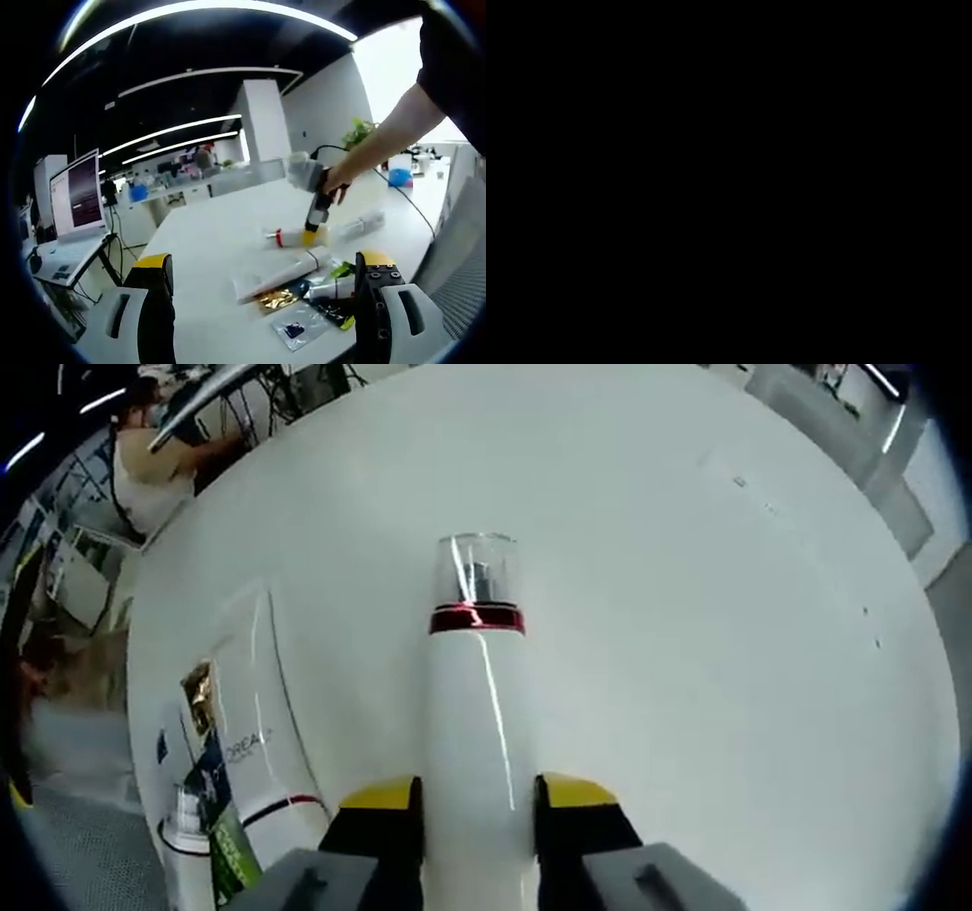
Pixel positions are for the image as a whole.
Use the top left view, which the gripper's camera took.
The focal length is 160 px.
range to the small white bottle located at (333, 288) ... 177 millimeters
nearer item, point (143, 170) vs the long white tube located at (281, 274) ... the long white tube located at (281, 274)
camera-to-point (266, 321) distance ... 174 millimeters
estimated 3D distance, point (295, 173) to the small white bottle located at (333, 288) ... 223 millimeters
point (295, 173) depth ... 318 millimeters
